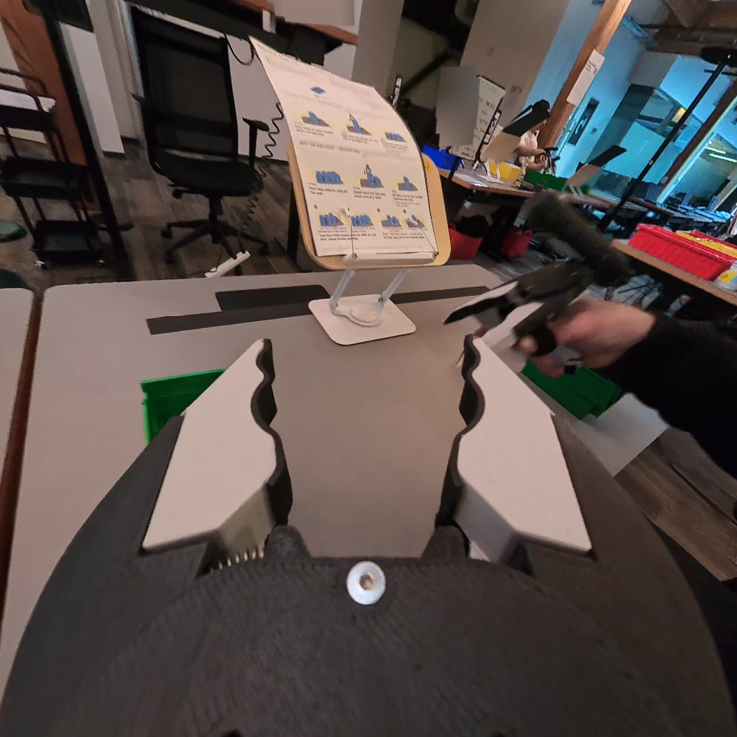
lens-to-surface at column 442, row 473 distance (inches): 18.5
Distance (the surface at column 332, row 426, the surface at column 726, row 448) (inches): 17.3
front-most of the surface at column 68, row 110, the surface at column 237, row 45: surface at column 68, row 110
